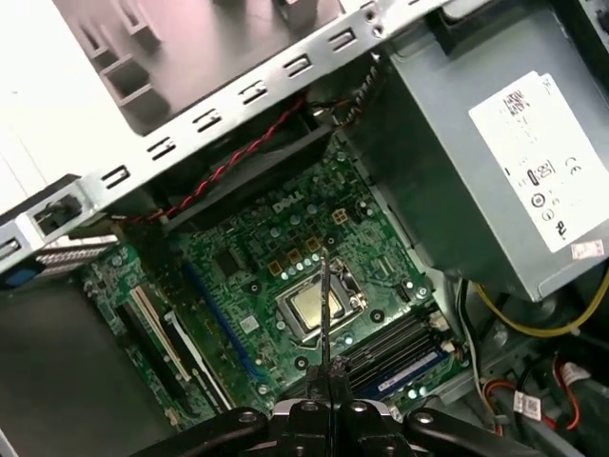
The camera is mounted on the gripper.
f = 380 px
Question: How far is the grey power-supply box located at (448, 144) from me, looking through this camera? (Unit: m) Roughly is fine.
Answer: 0.17 m from the camera.

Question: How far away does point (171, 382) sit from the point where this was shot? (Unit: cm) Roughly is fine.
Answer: Its depth is about 31 cm.

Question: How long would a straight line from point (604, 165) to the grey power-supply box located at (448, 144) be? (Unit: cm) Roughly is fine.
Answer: Close to 8 cm.

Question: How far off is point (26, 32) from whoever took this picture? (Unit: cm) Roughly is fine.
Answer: The depth is 32 cm.

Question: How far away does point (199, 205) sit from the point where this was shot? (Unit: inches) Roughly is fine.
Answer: Roughly 7 in from the viewpoint.

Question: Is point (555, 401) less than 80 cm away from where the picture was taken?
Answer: Yes

